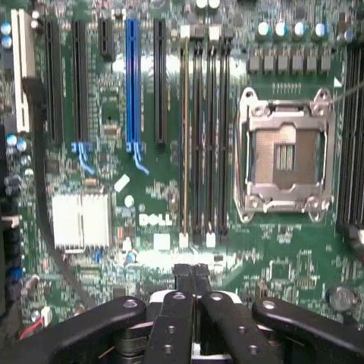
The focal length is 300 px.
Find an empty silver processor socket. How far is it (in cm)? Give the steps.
Position in the image: (285, 155)
Endpoints: (283, 212), (285, 100)
Size in the image = √((285 - 283)² + (212 - 100)²) = 112 px
Actual size ≈ 8.6 cm
Distance = focal length × actual size / size in the image = 300 × 8.6 / 112 = 23.0 cm
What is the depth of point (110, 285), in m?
0.251
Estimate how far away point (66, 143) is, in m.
0.239
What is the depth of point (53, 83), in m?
0.226
